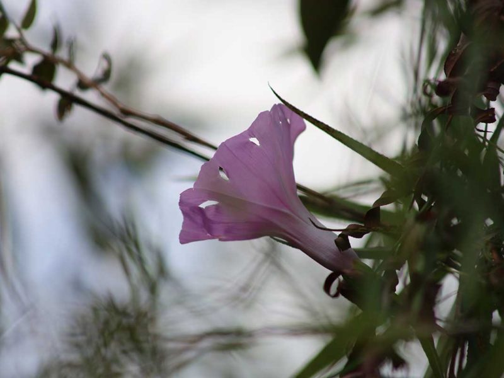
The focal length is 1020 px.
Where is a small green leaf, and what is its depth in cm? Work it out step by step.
Position in the image: (351, 143)
Endpoints: (269, 87), (404, 174)
Size in pixels = sqrt((404 - 269)^2 + (174 - 87)^2) = 161 px
Real size: about 5.3 cm
Distance = focal length * real size / size in pixels = 1020 * 5.3 / 161 = 33.6 cm
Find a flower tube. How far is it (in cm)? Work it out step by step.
Position in the image: (258, 193)
Endpoints: (215, 154), (343, 271)
Size in pixels = sqrt((343 - 215)^2 + (271 - 154)^2) = 173 px
Real size: about 6.2 cm
Distance = focal length * real size / size in pixels = 1020 * 6.2 / 173 = 36.6 cm
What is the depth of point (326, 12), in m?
0.368
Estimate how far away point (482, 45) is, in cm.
30.8
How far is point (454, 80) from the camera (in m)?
0.317
